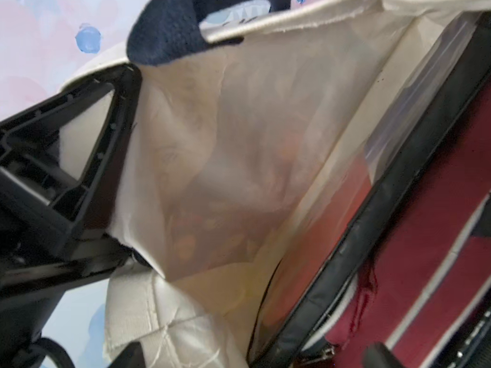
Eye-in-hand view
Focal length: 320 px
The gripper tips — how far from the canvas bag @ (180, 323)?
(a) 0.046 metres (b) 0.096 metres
b
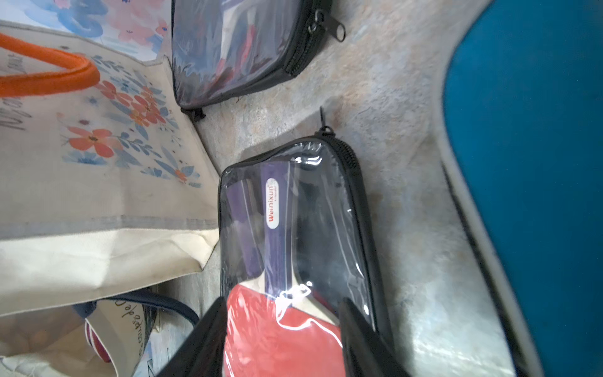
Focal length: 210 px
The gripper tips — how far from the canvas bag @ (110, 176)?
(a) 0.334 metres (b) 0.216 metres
b
